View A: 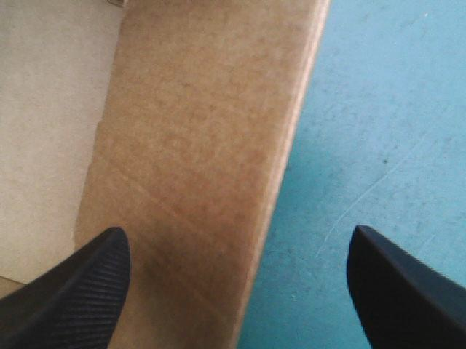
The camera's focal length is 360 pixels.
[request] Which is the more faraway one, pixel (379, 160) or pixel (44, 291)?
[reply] Pixel (379, 160).
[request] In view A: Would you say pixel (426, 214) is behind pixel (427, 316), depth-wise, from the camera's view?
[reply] Yes.
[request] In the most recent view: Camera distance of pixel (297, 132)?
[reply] 20.0 cm.
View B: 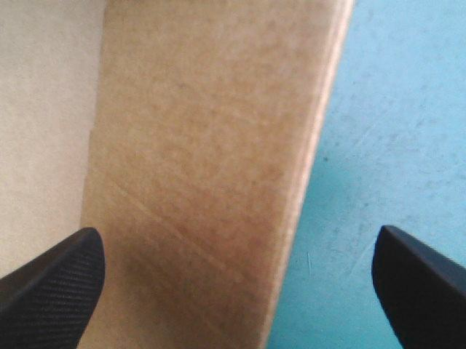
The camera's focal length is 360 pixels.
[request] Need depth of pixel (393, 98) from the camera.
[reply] 17.6 cm.
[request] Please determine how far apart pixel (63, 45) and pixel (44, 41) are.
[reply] 1.0 cm.
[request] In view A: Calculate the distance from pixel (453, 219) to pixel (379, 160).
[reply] 5.1 cm.
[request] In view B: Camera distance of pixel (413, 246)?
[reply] 10.2 cm.
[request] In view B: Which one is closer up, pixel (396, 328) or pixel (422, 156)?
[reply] Pixel (396, 328).
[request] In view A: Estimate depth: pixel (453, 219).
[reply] 19.8 cm.
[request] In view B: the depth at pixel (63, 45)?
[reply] 18.6 cm.
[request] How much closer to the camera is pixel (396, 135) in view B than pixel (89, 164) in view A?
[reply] 2.9 cm.
